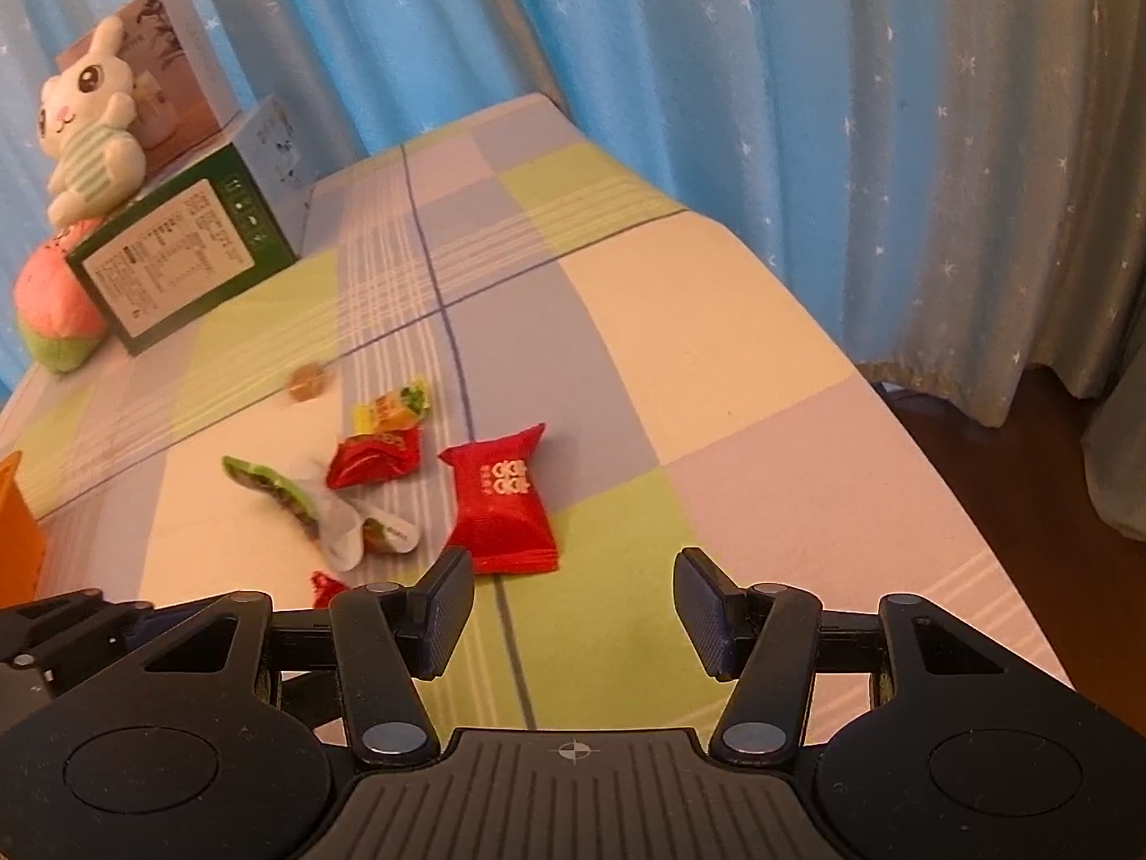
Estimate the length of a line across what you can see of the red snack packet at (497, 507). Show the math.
Actual size ≈ 5.4 cm
Opposite edges: (491, 440), (504, 572)
Size in pixels = √((504 − 491)² + (572 − 440)²) = 133 px
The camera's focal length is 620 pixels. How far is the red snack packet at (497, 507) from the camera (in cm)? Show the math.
Distance = focal length × actual size ÷ size in pixels = 620 × 5.4 ÷ 133 = 25.2 cm
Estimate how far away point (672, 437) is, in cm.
26.0
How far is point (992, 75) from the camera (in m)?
0.62
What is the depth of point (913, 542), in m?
0.20
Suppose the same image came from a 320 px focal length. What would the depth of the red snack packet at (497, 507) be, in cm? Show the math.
Distance = focal length × actual size ÷ size in pixels = 320 × 5.4 ÷ 133 = 13.0 cm
